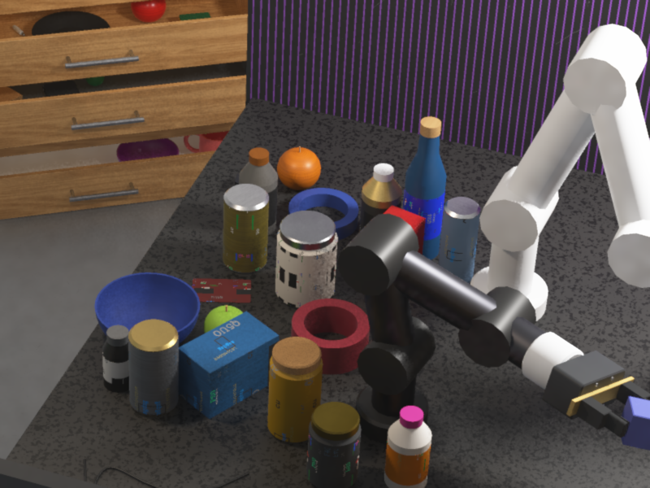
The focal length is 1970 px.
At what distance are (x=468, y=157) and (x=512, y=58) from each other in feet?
0.614

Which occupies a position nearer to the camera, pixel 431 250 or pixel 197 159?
pixel 431 250

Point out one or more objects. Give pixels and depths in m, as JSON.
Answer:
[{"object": "bottle", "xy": [408, 450], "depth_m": 2.520}, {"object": "can", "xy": [245, 228], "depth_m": 2.866}]

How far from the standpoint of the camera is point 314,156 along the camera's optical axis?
10.092 ft

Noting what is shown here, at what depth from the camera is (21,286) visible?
157.80 inches

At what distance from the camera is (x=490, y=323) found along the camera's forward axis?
2530mm

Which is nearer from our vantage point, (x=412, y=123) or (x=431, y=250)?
(x=431, y=250)

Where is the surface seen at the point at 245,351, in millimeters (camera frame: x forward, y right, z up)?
(2651, -107, -145)

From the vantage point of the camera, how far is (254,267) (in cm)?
291.5

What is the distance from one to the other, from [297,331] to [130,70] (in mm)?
1397

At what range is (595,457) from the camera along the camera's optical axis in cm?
263.7

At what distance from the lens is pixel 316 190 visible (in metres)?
3.056

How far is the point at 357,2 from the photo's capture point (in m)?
3.131

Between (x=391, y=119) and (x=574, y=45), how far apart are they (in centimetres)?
35.2

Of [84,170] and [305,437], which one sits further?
[84,170]

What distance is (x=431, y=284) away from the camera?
252.1cm

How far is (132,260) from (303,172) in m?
1.110

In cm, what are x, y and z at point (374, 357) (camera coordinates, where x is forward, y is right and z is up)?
(256.8, 6.5, -14.8)
